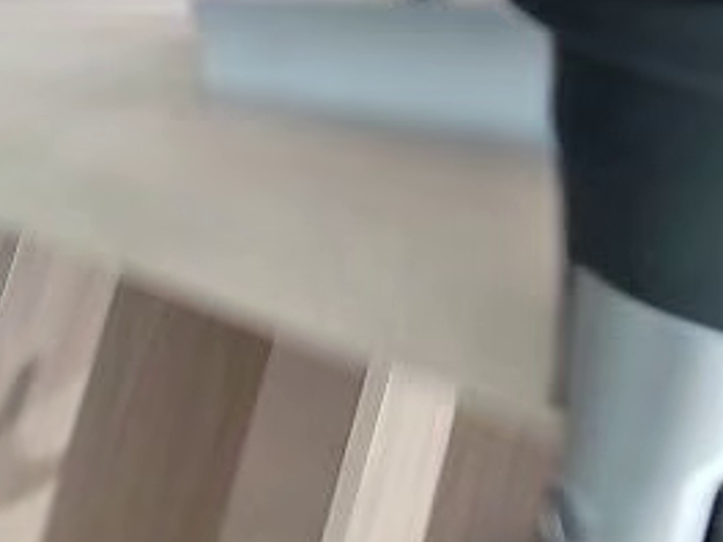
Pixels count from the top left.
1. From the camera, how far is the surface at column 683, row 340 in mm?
97
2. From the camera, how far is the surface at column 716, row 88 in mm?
71
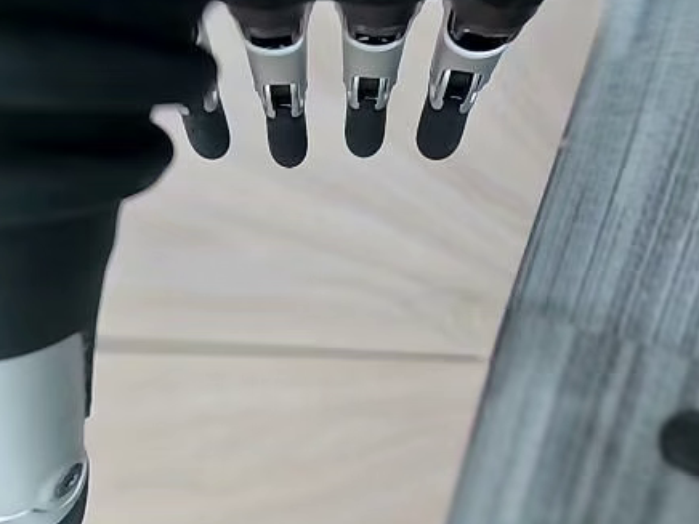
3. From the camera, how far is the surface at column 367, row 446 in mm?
519
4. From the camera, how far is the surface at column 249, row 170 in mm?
323
